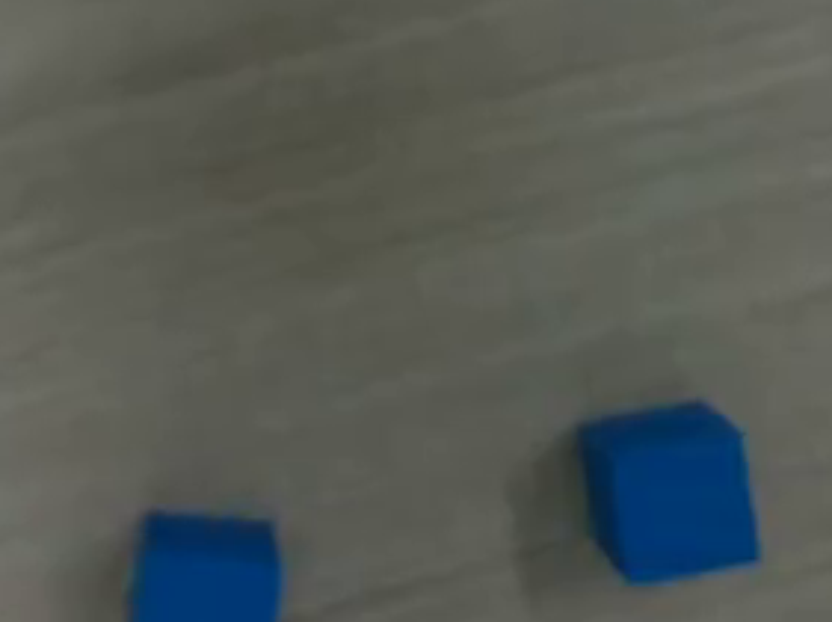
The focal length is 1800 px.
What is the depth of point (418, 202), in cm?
34.5
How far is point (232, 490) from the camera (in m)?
0.347
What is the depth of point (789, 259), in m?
0.355
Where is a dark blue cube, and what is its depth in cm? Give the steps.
Location: (670, 490)
Edge pixels: (654, 409), (683, 575)
Apparent span = sqrt((683 - 654)^2 + (575 - 409)^2) = 169 px
Actual span ≈ 3.2 cm
Depth = focal length * actual span / apparent span = 1800 * 3.2 / 169 = 34.1 cm
